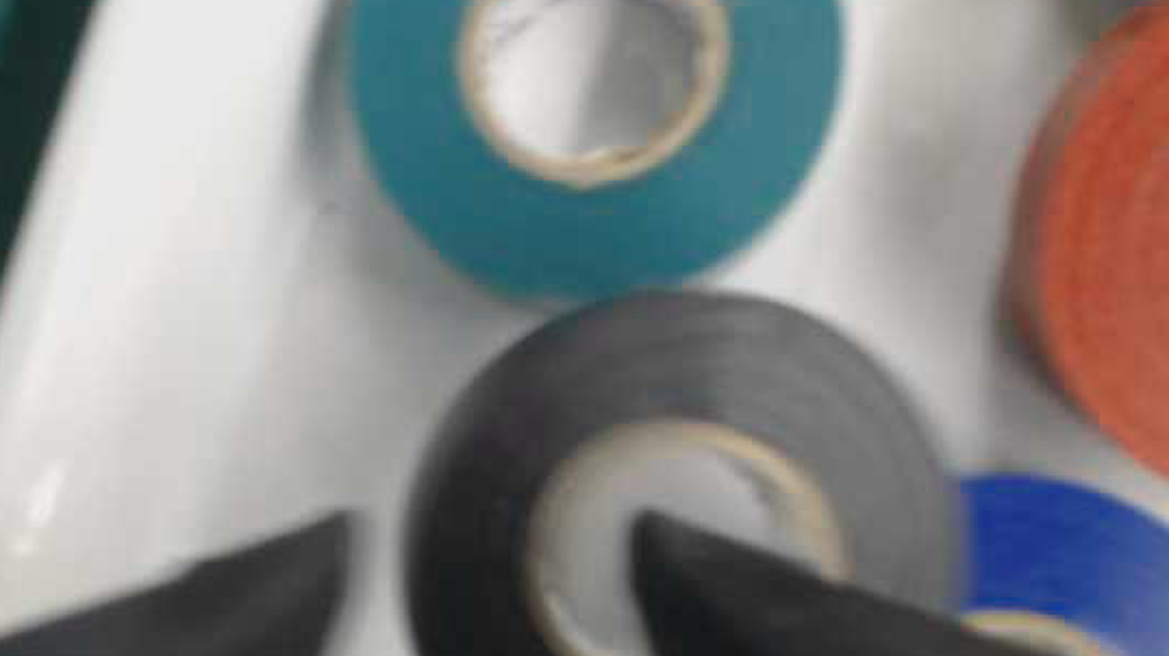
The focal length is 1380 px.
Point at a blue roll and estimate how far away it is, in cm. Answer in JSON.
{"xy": [1070, 557], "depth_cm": 18.6}
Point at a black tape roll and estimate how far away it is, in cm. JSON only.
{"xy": [750, 368], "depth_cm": 15.1}
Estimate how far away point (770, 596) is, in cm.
12.3
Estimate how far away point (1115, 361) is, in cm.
18.1
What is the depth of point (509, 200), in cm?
19.6
